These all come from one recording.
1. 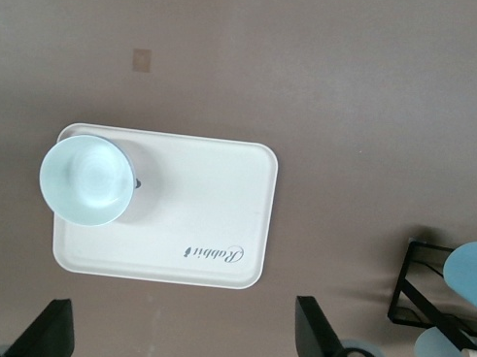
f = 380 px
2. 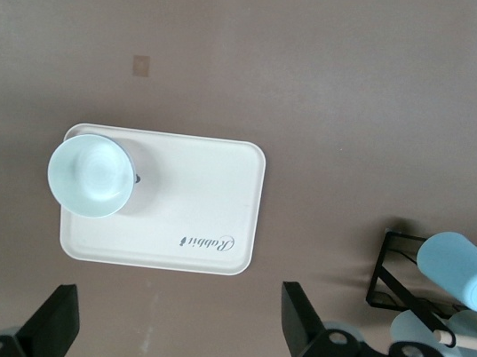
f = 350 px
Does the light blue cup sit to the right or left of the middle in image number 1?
left
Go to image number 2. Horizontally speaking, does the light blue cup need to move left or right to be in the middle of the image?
right
